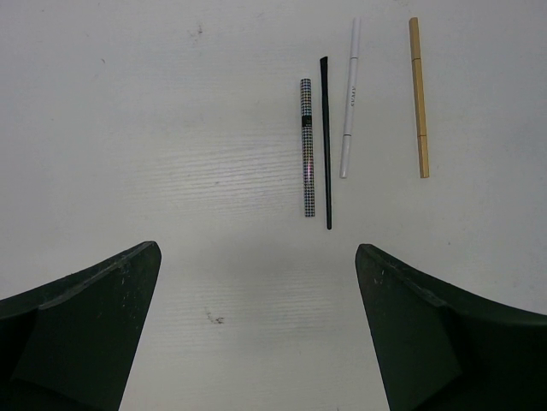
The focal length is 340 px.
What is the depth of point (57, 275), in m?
0.312
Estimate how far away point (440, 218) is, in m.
0.318
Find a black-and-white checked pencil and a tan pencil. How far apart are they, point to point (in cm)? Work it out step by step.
Black-and-white checked pencil: pixel (304, 83), depth ~ 30.8 cm
Tan pencil: pixel (414, 33), depth ~ 31.4 cm
Gap across the image ~ 11.7 cm
Depth gap = 31.4 - 30.8 = 0.6 cm
Distance = sqrt(gap across the image**2 + depth gap**2) = sqrt(11.7**2 + 0.6**2) = 11.7 cm
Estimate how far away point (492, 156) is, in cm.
31.9
